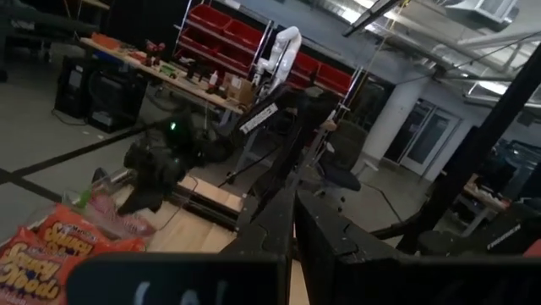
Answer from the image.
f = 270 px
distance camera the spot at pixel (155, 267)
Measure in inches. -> Its depth is about 1.3 in.
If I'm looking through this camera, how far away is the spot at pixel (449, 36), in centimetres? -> That's 417.7 cm.
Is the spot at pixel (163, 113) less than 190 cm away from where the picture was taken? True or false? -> false
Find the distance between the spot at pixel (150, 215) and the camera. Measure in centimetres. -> Close to 64.6 cm.
